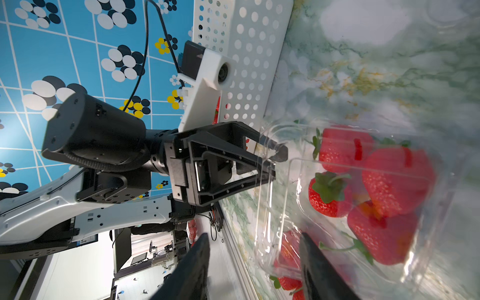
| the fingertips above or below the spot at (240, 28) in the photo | below |
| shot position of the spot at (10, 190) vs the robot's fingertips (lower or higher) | higher |
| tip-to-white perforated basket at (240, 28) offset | 1.2 centimeters to the left, 11.7 centimeters up and 17.8 centimeters forward |
